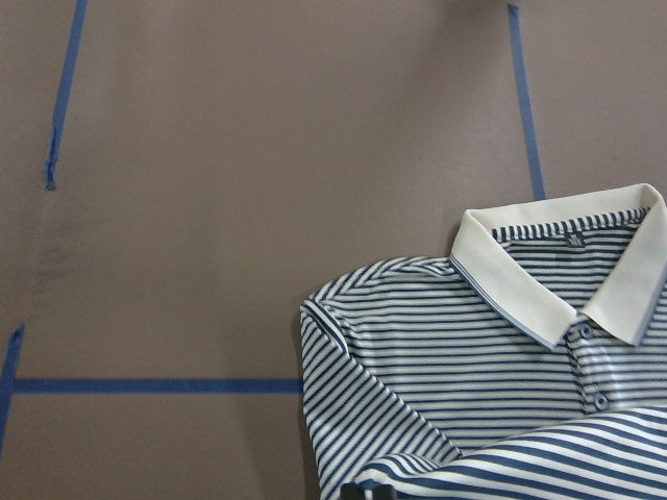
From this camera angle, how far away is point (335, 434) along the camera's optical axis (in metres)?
0.332

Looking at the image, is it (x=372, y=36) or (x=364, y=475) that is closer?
(x=364, y=475)

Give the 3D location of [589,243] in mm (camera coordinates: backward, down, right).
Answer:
(-387, -8, 204)

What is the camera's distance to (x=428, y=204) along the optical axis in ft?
1.297

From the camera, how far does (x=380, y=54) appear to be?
0.437m

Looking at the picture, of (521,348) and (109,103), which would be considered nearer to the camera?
(521,348)

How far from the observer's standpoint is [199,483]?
0.321m

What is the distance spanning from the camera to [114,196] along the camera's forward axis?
381 millimetres

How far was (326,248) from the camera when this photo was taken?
1.241 ft

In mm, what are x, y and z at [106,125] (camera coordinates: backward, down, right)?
(-399, -105, -187)

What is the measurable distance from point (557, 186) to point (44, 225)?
41.2 centimetres

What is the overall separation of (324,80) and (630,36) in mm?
299

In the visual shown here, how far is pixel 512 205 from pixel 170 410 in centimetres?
30.1

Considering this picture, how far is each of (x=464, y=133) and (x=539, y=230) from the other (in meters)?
0.104

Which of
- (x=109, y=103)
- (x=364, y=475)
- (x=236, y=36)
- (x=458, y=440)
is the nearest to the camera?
(x=364, y=475)

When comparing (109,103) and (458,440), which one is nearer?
(458,440)

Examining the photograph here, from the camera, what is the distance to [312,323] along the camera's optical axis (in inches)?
13.87

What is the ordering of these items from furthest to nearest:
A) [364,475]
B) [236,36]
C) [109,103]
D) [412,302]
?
[236,36] > [109,103] > [412,302] > [364,475]

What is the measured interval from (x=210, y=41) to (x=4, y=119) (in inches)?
7.16

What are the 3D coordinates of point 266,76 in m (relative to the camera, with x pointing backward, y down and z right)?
(-0.424, -0.154, -0.059)

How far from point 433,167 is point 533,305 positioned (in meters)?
0.136

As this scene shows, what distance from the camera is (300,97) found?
1.375ft

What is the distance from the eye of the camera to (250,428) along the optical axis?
0.334m
